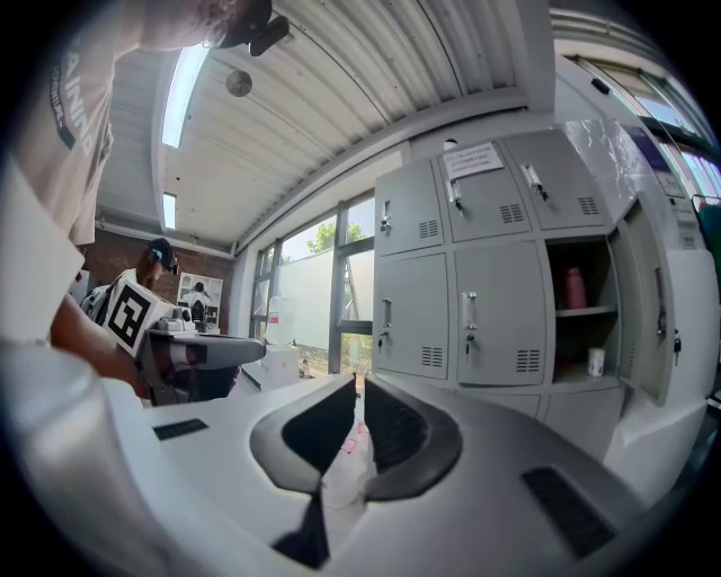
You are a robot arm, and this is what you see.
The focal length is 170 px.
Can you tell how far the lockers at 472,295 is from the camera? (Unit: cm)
The depth is 46.5 cm.

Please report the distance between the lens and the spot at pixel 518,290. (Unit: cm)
It's 39.0 cm away.

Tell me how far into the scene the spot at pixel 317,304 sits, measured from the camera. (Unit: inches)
81.9 in from the camera.

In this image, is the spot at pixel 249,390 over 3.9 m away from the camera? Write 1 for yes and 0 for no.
0

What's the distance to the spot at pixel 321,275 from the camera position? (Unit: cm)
I'd say 210.4 cm.

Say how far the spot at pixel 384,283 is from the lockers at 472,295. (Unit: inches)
Estimated: 12.6 in.

